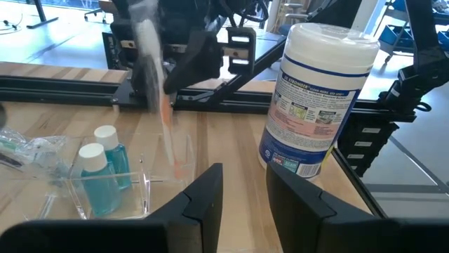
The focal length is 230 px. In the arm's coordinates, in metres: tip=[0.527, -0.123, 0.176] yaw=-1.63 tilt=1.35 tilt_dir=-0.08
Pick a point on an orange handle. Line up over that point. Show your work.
Orange handle: at (163, 105)
Where the gripper would land: below the image
Offset right in the image ≈ -0.068 m
Offset up in the image ≈ 0.121 m
Image right, in the arm's axes = (cos(yaw), sin(yaw)) = (cos(-1.63), sin(-1.63)) = (-0.059, -0.998)
Image up, in the arm's axes = (-sin(yaw), cos(yaw)) = (0.998, -0.059)
Move = offset right · image right + offset up · image up = -0.068 · (-0.059, -0.998) + 0.121 · (0.998, -0.059) = (0.125, 0.061) m
Target = tip + move = (0.527, -0.123) + (0.125, 0.061) = (0.652, -0.062) m
Length of the move = √(0.125² + 0.061²) = 0.139 m
Lined up to begin with (within 0.02 m)? 0.139 ≥ 0.02, so no
